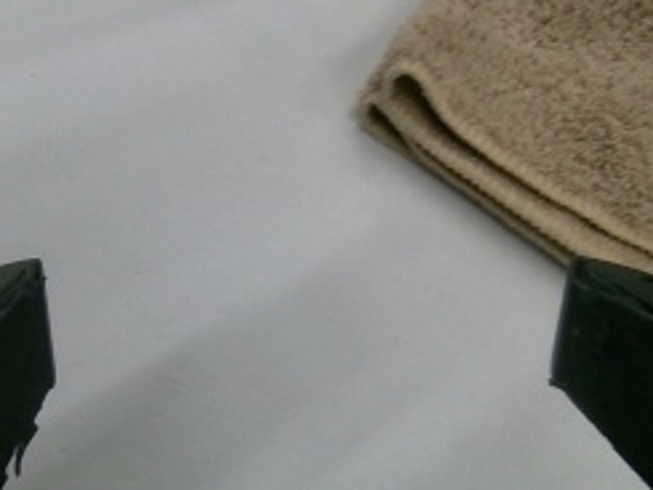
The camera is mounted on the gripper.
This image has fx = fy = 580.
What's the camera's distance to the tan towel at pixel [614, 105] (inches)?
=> 8 in.
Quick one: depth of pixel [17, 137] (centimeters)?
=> 15 cm.
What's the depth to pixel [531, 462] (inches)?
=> 6 in.
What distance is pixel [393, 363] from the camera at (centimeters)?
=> 15 cm.
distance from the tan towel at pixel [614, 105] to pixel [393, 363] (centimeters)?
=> 13 cm.
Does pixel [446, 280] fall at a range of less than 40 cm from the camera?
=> Yes.
